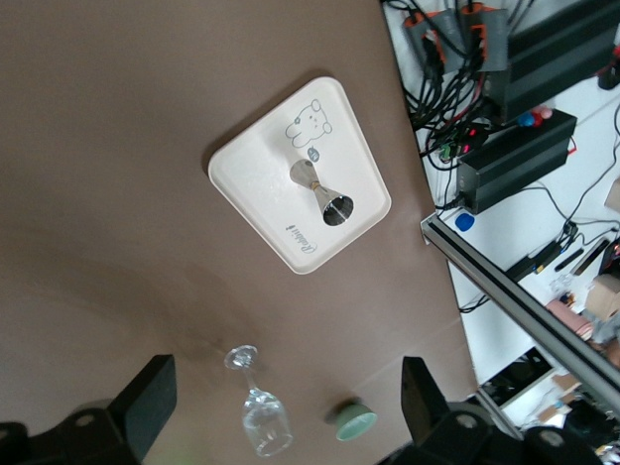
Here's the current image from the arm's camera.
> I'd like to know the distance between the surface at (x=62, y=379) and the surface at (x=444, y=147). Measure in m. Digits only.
0.755
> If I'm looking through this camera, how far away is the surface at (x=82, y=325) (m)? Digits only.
0.581
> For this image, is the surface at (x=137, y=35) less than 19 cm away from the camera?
Nope
